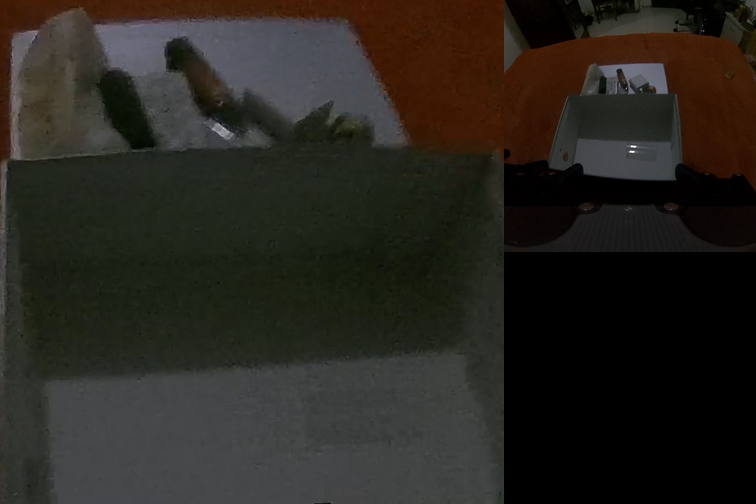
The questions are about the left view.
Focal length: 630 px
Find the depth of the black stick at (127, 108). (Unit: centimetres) 51cm
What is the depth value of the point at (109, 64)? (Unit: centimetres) 57cm
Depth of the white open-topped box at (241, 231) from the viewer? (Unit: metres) 0.46m
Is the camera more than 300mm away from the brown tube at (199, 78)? yes
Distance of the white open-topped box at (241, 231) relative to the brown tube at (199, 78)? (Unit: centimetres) 16cm
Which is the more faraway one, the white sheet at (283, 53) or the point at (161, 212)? the white sheet at (283, 53)
